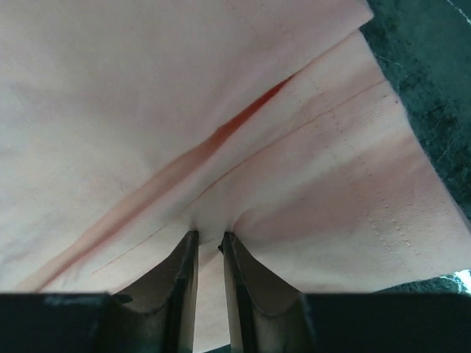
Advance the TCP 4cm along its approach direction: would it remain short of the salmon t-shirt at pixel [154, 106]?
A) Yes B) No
B) No

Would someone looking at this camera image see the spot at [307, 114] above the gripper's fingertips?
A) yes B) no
A) yes

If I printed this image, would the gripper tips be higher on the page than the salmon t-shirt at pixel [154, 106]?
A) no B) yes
A) no

